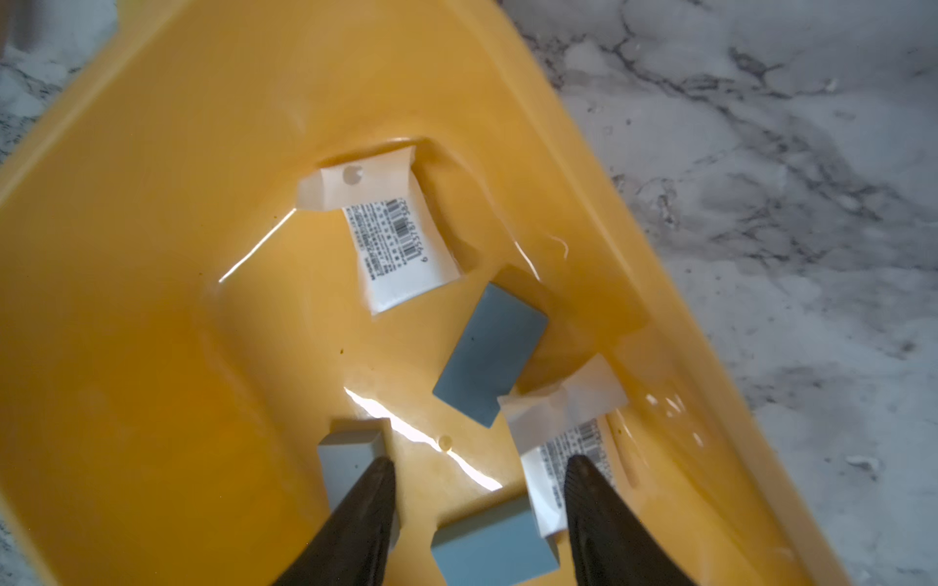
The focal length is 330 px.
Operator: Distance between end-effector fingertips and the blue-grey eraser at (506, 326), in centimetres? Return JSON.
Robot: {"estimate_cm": 4.5}
